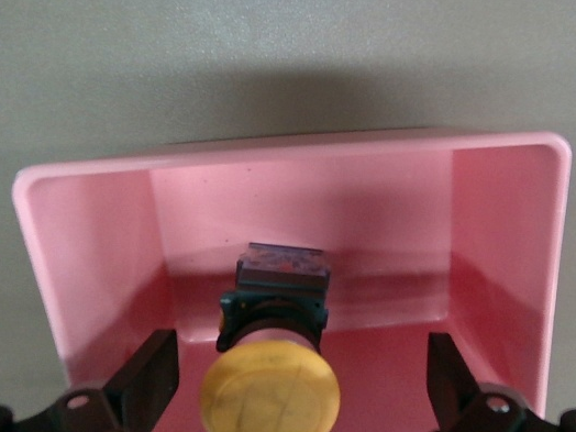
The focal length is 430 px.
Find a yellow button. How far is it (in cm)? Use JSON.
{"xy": [269, 392], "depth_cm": 11.2}
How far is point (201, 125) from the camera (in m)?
0.173
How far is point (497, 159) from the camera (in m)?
0.148
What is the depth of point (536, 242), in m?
0.129
